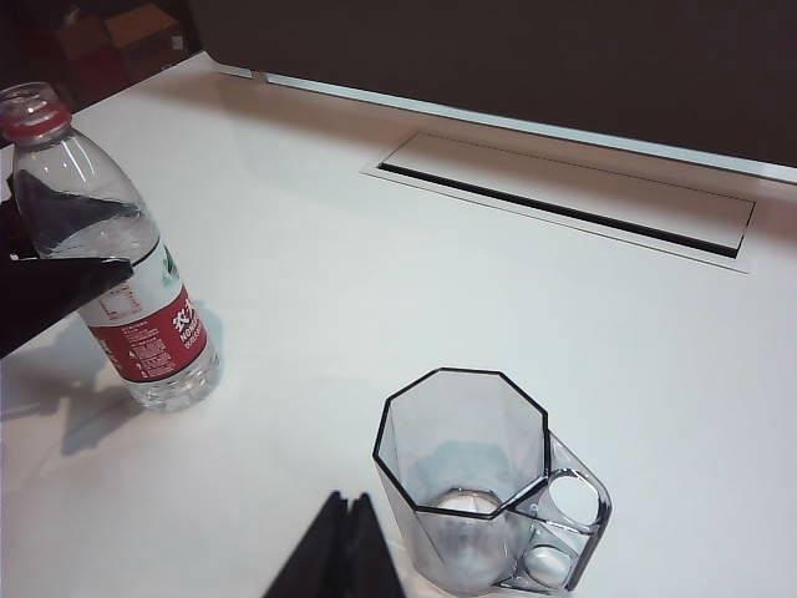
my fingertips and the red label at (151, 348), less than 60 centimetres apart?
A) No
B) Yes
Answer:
B) Yes
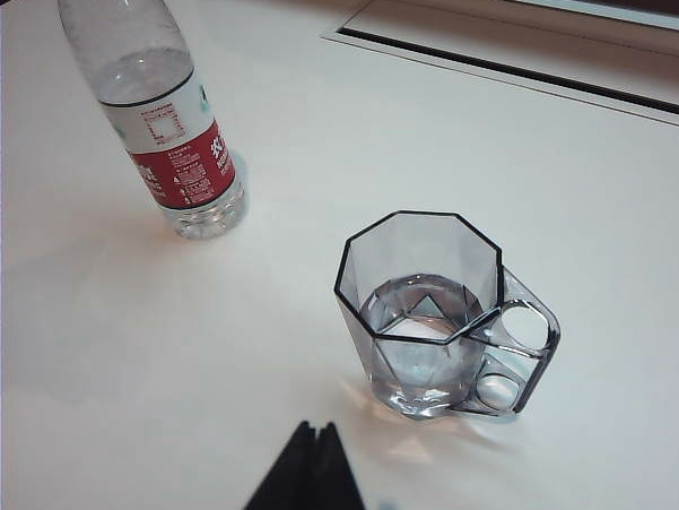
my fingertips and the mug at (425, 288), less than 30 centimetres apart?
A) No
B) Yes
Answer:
B) Yes
